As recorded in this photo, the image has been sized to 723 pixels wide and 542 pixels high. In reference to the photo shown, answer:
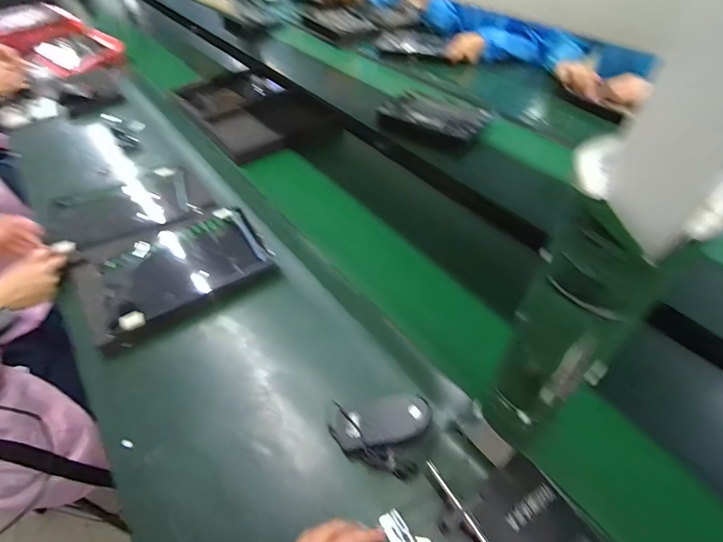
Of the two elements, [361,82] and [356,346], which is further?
[361,82]

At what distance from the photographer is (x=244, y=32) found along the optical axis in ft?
5.043

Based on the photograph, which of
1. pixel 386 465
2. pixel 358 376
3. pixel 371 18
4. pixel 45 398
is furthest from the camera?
pixel 371 18

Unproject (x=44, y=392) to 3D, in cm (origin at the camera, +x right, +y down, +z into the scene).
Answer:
(-58.2, 22.3, 71.6)

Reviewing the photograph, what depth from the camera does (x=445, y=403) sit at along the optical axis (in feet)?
1.563

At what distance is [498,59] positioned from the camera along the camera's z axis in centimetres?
125.1

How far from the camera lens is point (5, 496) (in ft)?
2.279

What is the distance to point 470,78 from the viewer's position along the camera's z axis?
51.06 inches

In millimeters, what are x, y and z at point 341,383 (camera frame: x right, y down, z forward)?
(-33, 182, 629)

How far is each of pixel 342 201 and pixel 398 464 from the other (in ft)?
2.237

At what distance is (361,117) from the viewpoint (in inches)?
59.91

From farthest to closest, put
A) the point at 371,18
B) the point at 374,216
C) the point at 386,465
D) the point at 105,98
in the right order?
the point at 371,18 > the point at 105,98 > the point at 374,216 > the point at 386,465

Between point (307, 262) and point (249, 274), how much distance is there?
0.319ft

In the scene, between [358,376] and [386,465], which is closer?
[386,465]

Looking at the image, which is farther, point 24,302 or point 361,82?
point 361,82

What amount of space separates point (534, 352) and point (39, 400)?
84.0 cm

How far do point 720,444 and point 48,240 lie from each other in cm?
135.2

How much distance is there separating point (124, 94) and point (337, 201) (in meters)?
0.721

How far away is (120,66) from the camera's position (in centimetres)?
131.5

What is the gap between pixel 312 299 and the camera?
25.14 inches

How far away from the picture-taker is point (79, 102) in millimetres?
1089

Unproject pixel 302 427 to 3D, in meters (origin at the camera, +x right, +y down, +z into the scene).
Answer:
(-0.092, 0.244, 0.608)

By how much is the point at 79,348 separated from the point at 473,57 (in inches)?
51.75
